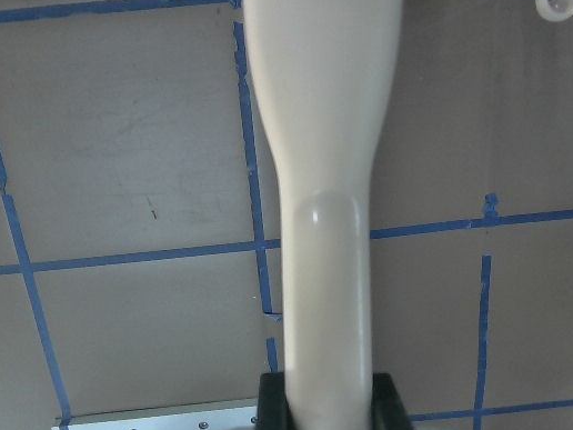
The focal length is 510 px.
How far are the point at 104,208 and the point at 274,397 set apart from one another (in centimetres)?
41.7

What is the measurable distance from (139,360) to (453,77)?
0.442 metres

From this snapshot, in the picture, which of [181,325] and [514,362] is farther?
[514,362]

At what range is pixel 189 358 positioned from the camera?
0.573m

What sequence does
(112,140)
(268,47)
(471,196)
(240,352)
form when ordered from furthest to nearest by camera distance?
(240,352) → (471,196) → (112,140) → (268,47)

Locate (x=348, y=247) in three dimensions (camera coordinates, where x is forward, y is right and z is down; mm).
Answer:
(131, 16, 8)

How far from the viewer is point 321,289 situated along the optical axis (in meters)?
0.131

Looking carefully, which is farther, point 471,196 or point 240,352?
point 240,352

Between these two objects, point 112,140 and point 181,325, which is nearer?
point 112,140

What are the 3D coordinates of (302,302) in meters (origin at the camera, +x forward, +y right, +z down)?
(0.133, 0.004, 0.023)

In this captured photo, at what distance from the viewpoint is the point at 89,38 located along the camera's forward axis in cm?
46.0

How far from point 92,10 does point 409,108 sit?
30.1 cm

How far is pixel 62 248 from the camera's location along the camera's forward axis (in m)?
0.523

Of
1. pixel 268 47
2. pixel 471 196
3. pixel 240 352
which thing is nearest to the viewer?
pixel 268 47

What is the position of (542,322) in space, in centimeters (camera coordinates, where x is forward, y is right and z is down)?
(58.4, 29.1, 12.3)

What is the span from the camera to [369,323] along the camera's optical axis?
0.451 feet

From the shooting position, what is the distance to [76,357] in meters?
0.565

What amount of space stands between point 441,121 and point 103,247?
36.0 centimetres

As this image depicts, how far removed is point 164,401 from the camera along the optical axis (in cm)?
59.0

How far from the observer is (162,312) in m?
0.553

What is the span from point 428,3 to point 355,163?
396mm

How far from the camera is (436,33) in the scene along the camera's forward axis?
1.563 feet

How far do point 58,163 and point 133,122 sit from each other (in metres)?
0.085
